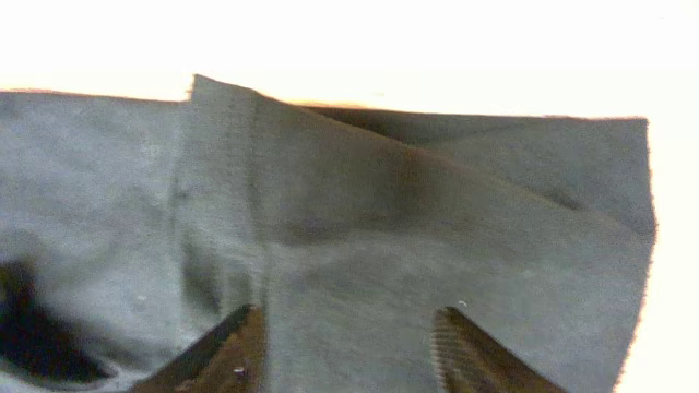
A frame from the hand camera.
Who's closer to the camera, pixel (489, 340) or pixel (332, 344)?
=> Pixel (489, 340) sits closer.
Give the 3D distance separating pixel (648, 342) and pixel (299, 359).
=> That's roughly 6.0 inches.
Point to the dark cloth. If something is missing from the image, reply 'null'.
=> (415, 207)
